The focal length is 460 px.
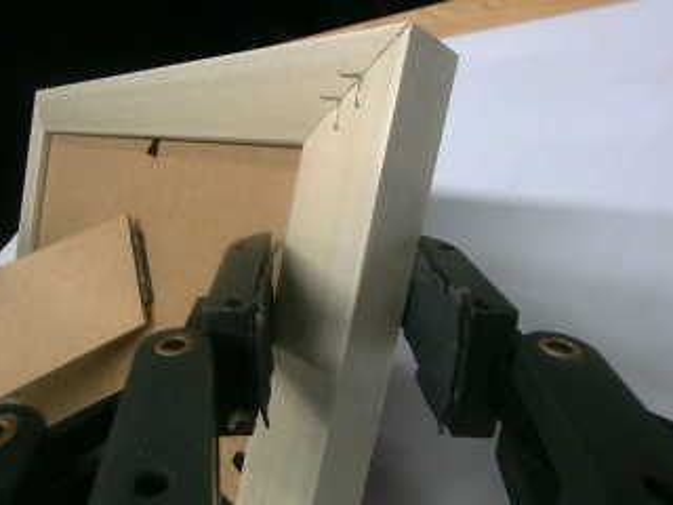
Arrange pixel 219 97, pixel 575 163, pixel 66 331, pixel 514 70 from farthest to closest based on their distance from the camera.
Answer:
1. pixel 514 70
2. pixel 575 163
3. pixel 66 331
4. pixel 219 97

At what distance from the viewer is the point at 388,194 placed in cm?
8.3

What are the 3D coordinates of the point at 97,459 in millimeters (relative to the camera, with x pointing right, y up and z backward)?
(-33, -28, -60)

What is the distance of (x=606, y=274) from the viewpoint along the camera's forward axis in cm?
17.0

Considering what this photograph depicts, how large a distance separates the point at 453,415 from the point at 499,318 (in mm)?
19

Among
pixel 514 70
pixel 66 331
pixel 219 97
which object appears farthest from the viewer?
pixel 514 70

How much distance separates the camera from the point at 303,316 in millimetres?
93

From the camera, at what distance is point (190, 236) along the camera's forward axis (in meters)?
0.156

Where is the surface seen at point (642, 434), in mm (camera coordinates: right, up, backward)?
(35, -21, -56)

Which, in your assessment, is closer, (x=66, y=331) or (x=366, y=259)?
(x=366, y=259)

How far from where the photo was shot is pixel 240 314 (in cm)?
6.9

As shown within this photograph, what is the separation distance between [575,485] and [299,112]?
0.254 feet

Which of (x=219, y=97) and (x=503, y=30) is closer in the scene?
(x=219, y=97)

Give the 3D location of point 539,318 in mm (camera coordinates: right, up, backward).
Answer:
(72, -24, -171)

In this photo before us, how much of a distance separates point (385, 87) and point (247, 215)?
5.6 centimetres

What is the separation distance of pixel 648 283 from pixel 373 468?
11.3 cm

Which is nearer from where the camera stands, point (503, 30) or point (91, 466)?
point (91, 466)

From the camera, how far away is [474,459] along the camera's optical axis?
153mm

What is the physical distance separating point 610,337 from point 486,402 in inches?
3.99

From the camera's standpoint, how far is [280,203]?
10.7 centimetres

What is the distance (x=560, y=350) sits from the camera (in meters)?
0.073

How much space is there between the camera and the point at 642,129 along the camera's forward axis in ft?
0.656
